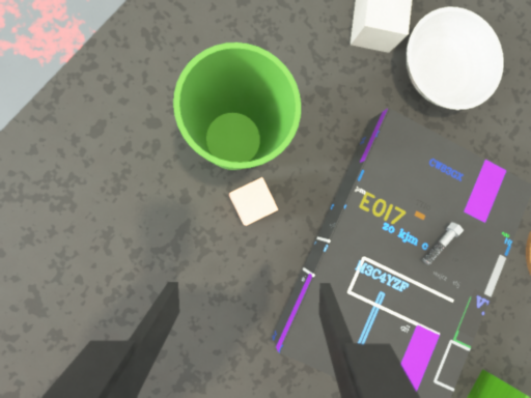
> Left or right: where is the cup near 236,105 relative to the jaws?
left
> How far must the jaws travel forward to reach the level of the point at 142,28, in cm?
approximately 13.5cm
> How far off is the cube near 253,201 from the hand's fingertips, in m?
approximately 0.094m
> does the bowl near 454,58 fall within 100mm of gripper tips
nope
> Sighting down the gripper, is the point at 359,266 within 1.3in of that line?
nope
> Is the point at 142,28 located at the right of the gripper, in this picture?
nope
